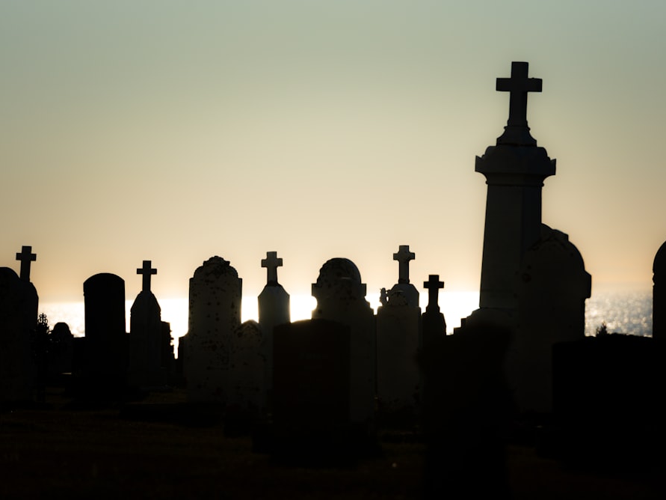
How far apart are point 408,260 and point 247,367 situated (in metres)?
10.3

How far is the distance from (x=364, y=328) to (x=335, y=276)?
34.4 inches

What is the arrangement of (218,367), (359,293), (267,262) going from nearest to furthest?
1. (359,293)
2. (218,367)
3. (267,262)

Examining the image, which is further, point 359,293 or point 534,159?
point 534,159

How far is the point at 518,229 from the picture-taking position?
24.2 meters

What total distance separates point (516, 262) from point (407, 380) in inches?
127

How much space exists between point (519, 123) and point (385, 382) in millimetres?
5563

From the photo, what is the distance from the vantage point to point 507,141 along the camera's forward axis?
2446 centimetres

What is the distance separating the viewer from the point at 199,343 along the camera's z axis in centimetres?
2321

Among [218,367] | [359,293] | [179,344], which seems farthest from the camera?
[179,344]

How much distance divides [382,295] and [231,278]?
9.61 metres

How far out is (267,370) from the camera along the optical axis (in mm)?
24097

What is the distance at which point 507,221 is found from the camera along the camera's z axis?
24.3 metres

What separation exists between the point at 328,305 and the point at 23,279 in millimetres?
13483

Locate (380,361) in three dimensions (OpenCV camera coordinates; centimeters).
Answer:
(81, 190, 2314)

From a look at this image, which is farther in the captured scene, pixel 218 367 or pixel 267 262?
pixel 267 262

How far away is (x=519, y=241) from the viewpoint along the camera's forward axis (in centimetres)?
2413

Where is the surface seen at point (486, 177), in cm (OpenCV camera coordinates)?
(278, -131, 2443)

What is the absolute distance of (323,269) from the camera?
64.7ft

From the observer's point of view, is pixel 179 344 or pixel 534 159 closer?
pixel 534 159

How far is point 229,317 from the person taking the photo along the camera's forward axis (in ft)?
76.7

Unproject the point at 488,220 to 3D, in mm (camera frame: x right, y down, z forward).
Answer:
(2821, -536, 24460)

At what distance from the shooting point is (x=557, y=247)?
19022 millimetres
